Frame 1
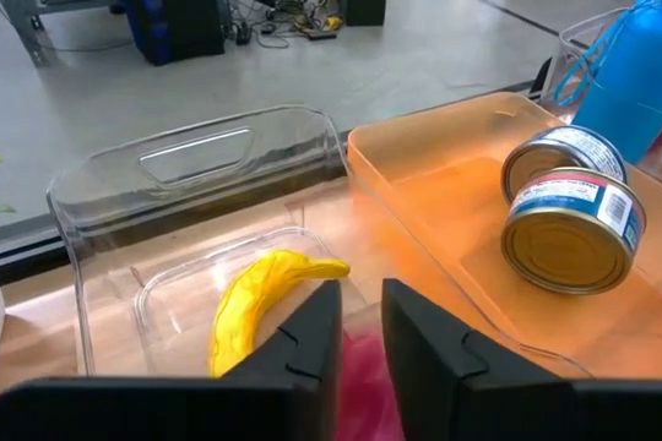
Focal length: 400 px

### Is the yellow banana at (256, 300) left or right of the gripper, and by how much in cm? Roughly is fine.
left: 5 centimeters

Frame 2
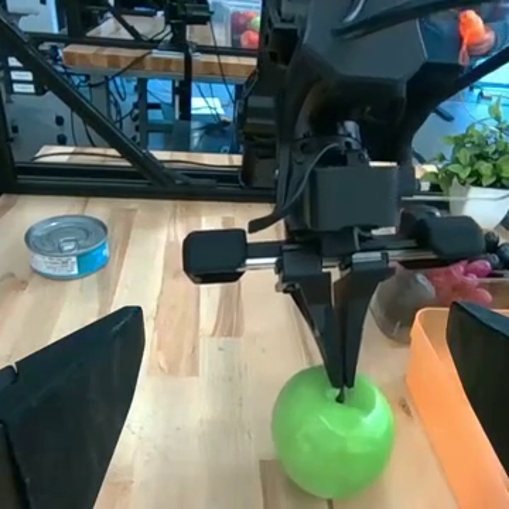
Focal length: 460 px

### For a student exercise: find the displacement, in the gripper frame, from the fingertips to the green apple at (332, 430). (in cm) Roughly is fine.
right: 3 centimeters / down: 15 centimeters / forward: 13 centimeters

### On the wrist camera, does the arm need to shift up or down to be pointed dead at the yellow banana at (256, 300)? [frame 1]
down

